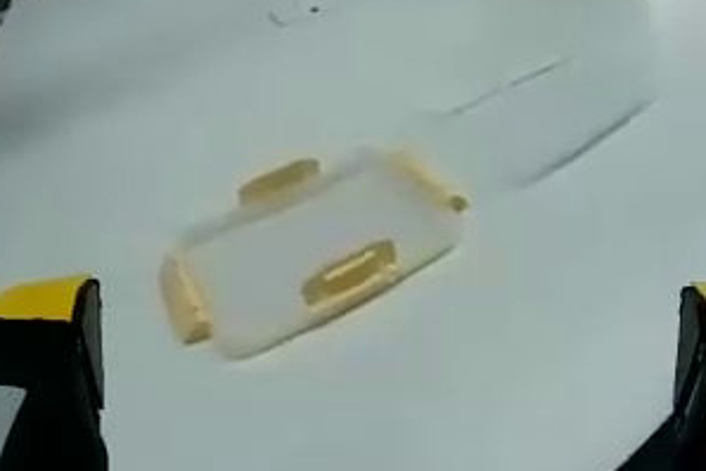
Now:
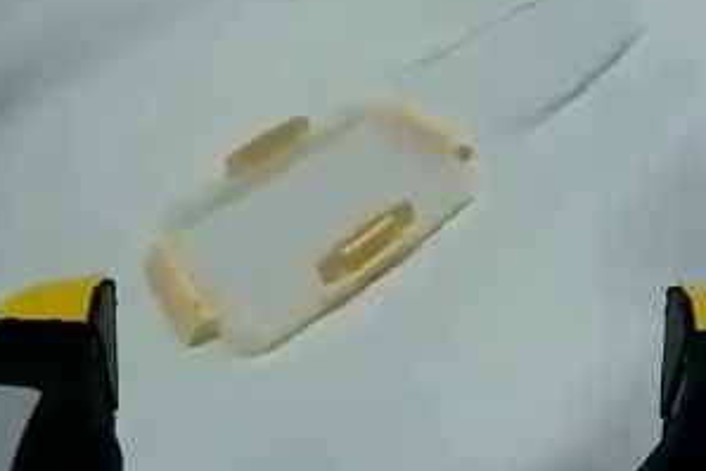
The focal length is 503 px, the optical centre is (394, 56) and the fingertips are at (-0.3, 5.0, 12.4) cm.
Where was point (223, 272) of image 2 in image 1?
[223, 284]
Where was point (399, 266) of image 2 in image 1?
[381, 296]
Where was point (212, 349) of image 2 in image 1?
[204, 348]
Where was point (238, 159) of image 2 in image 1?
[250, 190]
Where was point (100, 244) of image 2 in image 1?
[119, 251]
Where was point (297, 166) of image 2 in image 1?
[302, 204]
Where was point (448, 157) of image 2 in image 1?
[442, 206]
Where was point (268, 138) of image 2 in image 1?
[279, 174]
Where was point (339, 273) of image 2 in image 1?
[320, 296]
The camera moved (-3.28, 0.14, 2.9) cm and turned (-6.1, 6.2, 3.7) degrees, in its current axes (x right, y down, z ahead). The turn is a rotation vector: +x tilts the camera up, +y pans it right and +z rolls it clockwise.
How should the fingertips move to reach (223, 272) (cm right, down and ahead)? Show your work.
Match in image 1: (223, 284)
Lens distortion: large, but it has little effect on this depth
Corrected for the turn = (223, 284) rotated by (6.1, -6.2, -3.7) degrees = (182, 242)
Shift in x = 182 - 223 = -41 px
Pixels from centre = 182 - 394 = -212 px
Depth = (focal length * move right - pixels from centre * move ahead) / shift = (503 * (-3.28) - (-212) * 2.9) / (-41) = (-1649.84 - (-614.8)) / (-41) = -1035.04 / (-41) = 25.2 cm
Right of the camera ~ -9.6 cm
Down from the camera ~ 12.1 cm
Offset = (right, down, depth) - fingertips = (-9.6, 12.1, 25.2) - (-0.3, 5.0, 12.4) = (-9.3, 7.1, 12.8) cm
Between the fingers? no
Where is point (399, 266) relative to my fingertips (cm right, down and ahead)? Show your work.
Match in image 1: (381, 296)
Lens distortion: large, but it has little effect on this depth
Corrected for the turn = (381, 296) rotated by (6.1, -6.2, -3.7) degrees = (341, 237)
Shift in x = 341 - 399 = -58 px
Pixels from centre = 341 - 394 = -53 px
Depth = (focal length * move right - pixels from centre * move ahead) / shift = (503 * (-3.28) - (-53) * 2.9) / (-58) = (-1649.84 - (-153.7)) / (-58) = -1496.14 / (-58) = 25.8 cm
Right of the camera ~ 0.2 cm
Down from the camera ~ 11.5 cm
Offset = (right, down, depth) - fingertips = (0.2, 11.5, 25.8) - (-0.3, 5.0, 12.4) = (0.5, 6.5, 13.4) cm
Between the fingers? no
